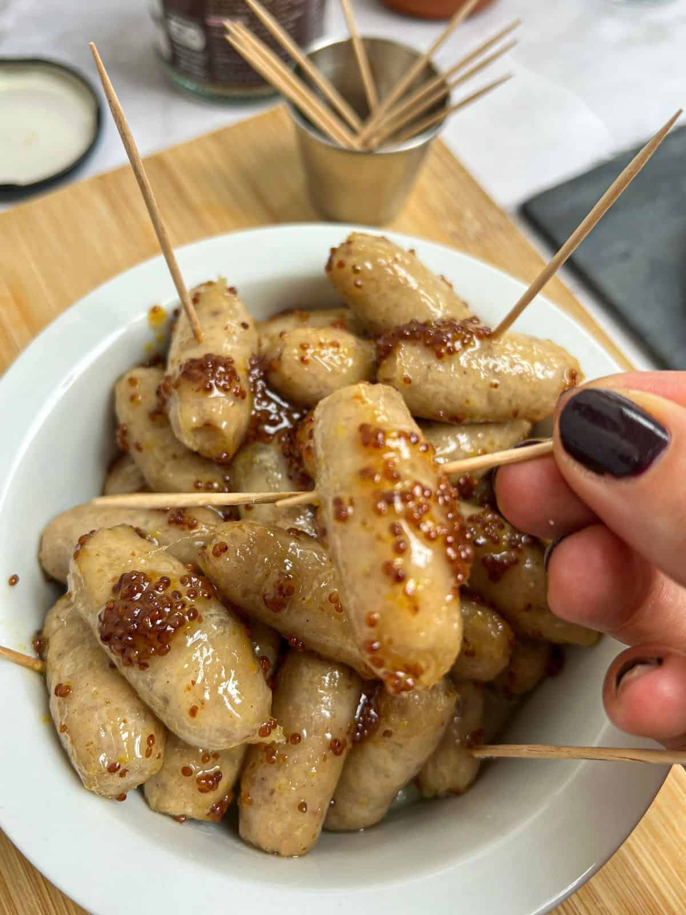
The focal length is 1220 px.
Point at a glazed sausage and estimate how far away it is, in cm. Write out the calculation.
Pixel: (390, 535)
Endpoints: (357, 384), (425, 686)
Size in the image = sqrt((425 - 357)^2 + (686 - 384)^2) = 310 px
Real size: about 4.7 cm
Depth = focal length * real size / size in the image = 1220 * 4.7 / 310 = 18.5 cm
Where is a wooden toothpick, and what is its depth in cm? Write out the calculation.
Pixel: (310, 494)
Endpoints: (91, 501), (551, 450)
Size in the image = sqrt((551 - 91)^2 + (501 - 450)^2) = 463 px
Real size: about 7.7 cm
Depth = focal length * real size / size in the image = 1220 * 7.7 / 463 = 20.3 cm
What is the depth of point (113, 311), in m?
0.26
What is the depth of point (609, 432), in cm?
18.9
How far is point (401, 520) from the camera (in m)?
0.18
